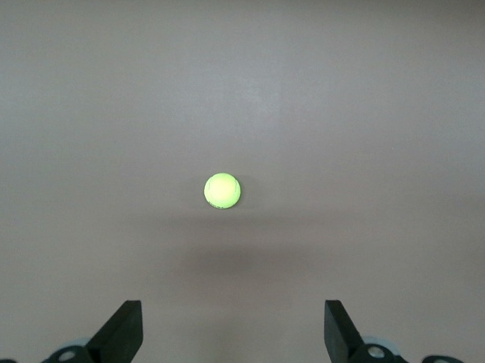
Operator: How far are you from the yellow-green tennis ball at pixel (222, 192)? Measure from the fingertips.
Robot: 40.2 centimetres
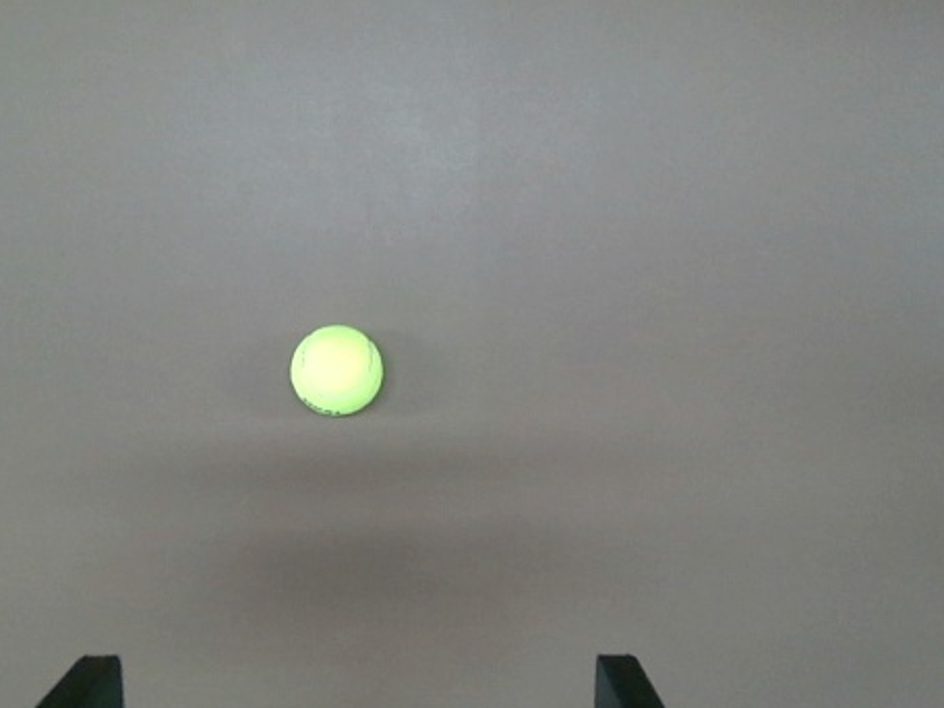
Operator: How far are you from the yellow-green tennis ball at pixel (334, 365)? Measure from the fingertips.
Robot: 41.7 centimetres
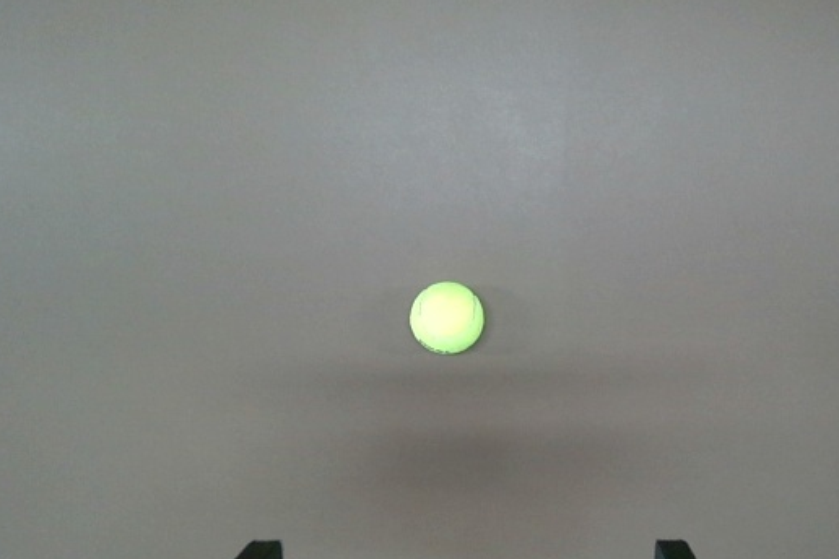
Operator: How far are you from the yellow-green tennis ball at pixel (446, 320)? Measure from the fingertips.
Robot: 40.2 centimetres
